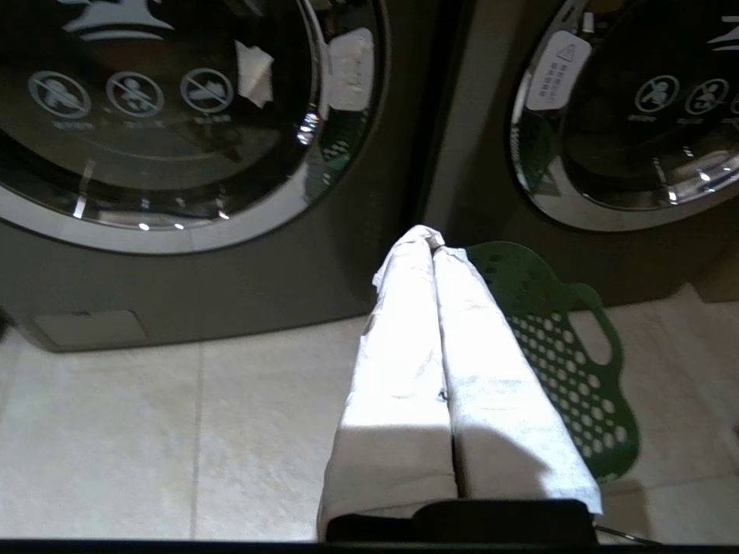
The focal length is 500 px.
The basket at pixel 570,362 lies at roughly 29.8 inches from the camera.
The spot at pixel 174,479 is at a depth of 33.6 inches.
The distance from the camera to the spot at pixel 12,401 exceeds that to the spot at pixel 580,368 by 6.5 inches.
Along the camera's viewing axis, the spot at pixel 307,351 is 39.6 inches out.
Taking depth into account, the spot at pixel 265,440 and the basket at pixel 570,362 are 21.2 inches apart.
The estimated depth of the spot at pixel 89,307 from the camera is 33.1 inches.
